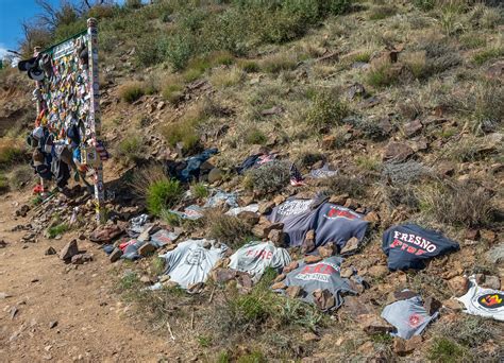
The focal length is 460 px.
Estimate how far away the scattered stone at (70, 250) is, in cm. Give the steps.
Edge pixels: (77, 240), (60, 258)
Physical size ≈ 28.5 cm
Size in pixels = √((77 − 60)² + (258 − 240)²) = 25 px
Distance = focal length × physical size / size in pixels = 460 × 28.5 / 25 = 524.4 cm
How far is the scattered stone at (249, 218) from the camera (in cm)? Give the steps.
Edge pixels: (236, 216), (259, 216)
Physical size ≈ 25.1 cm
Size in pixels = 259 − 236 = 23 px
Distance = focal length × physical size / size in pixels = 460 × 25.1 / 23 = 502.0 cm
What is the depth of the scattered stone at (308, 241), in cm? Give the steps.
Edge pixels: (308, 231), (308, 253)
Physical size ≈ 21.5 cm
Size in pixels = 253 − 231 = 22 px
Distance = focal length × physical size / size in pixels = 460 × 21.5 / 22 = 449.5 cm
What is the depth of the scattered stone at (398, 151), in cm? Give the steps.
Edge pixels: (383, 151), (414, 152)
Physical size ≈ 37.7 cm
Size in pixels = √((414 − 383)² + (152 − 151)²) = 31 px
Distance = focal length × physical size / size in pixels = 460 × 37.7 / 31 = 559.4 cm
